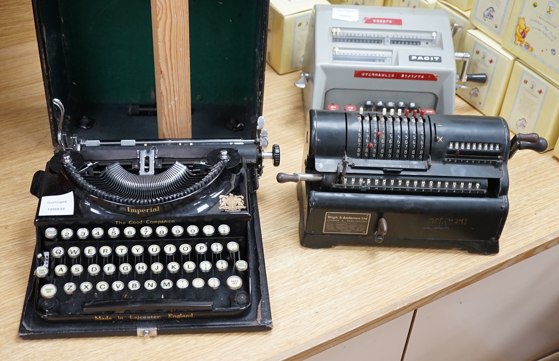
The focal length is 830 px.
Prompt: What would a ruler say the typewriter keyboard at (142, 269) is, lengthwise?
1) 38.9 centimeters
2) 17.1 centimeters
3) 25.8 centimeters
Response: 3) 25.8 centimeters

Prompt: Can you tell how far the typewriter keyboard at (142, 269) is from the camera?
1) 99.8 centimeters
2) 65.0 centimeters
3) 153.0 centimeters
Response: 1) 99.8 centimeters

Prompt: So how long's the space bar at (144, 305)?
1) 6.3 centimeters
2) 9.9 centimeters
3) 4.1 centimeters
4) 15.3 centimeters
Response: 4) 15.3 centimeters

